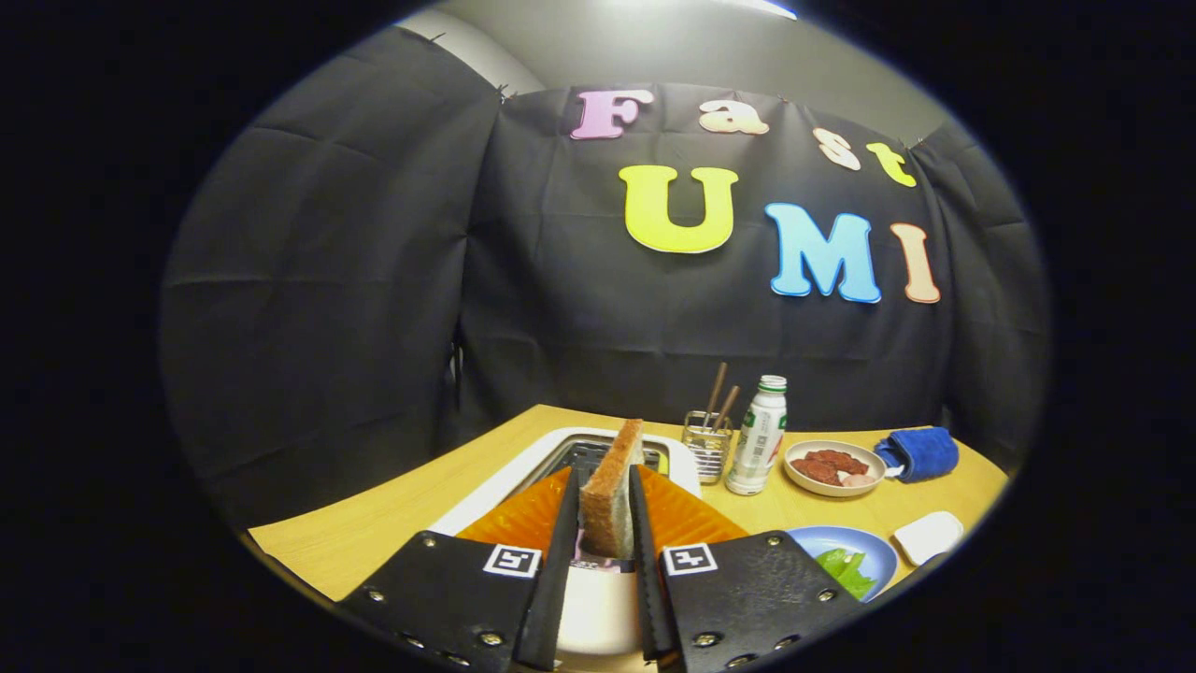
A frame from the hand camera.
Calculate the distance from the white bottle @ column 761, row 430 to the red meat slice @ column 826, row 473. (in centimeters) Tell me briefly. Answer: Around 19cm.
